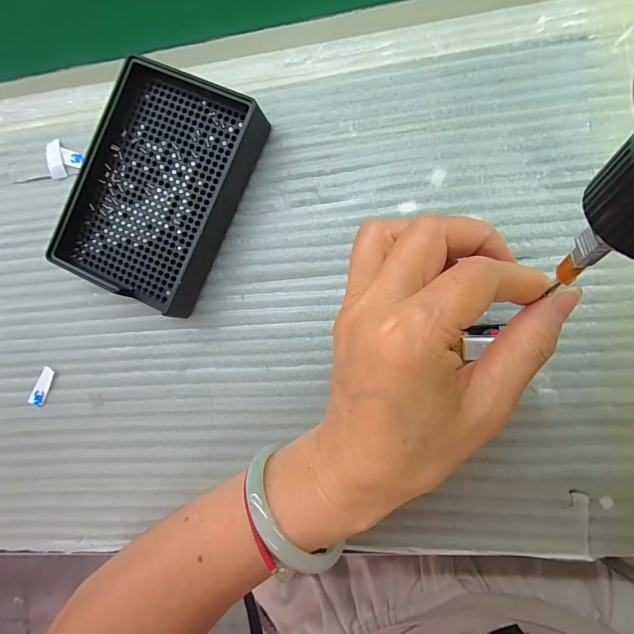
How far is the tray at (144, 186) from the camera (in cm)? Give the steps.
Edges: (205, 80), (114, 294)
Physical size ≈ 14.6 cm
Size in pixels = √((205 − 114)² + (294 − 80)²) = 233 px
Focal length ≈ 380 px
Depth = focal length × physical size / size in pixels = 380 × 14.6 / 233 = 23.8 cm
